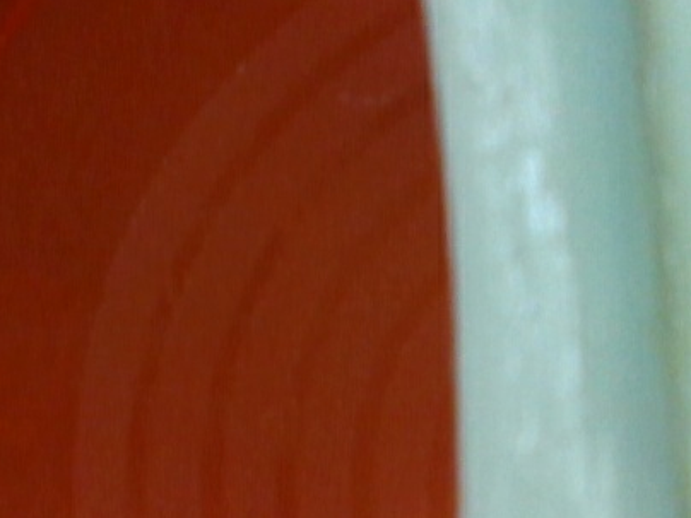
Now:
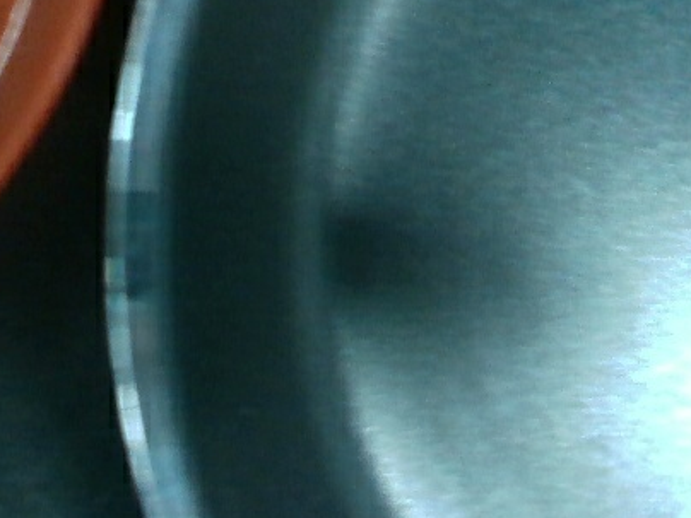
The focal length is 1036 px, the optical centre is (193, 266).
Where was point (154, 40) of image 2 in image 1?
out of view
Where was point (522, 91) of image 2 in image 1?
out of view
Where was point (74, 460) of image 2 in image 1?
out of view
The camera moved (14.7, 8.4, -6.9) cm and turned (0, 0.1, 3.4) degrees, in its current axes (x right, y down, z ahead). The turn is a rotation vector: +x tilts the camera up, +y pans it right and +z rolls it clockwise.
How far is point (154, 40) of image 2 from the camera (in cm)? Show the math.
Same point in image 1: out of view, so can't triangulate
Estimated depth ≈ 12.7 cm
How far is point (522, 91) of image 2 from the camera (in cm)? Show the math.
Same point in image 1: out of view, so can't triangulate
Estimated depth ≈ 16.2 cm
